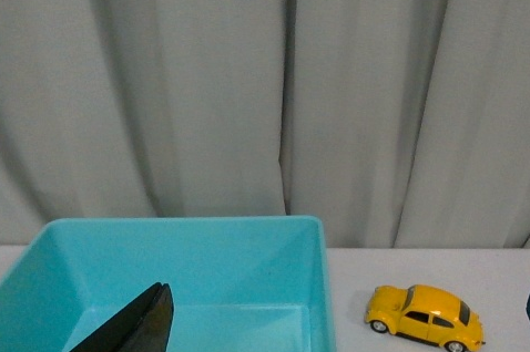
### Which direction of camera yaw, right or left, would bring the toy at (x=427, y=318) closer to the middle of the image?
right

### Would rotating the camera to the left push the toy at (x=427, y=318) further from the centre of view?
yes

